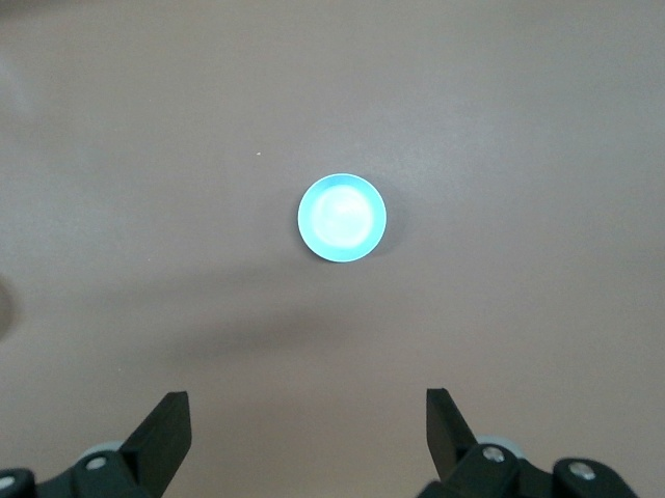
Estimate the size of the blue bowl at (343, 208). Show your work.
Real size ≈ 12.5 cm
Edges: (342, 173), (342, 261)
Size in pixels = 261 − 173 = 88 px
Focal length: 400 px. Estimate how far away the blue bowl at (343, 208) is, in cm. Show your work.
Distance = focal length × real size ÷ size in pixels = 400 × 12.5 ÷ 88 = 56.8 cm
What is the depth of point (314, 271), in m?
0.599
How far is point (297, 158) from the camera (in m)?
0.582
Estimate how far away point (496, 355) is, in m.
0.605
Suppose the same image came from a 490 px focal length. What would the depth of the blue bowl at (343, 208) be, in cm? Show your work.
Distance = focal length × real size ÷ size in pixels = 490 × 12.5 ÷ 88 = 69.6 cm
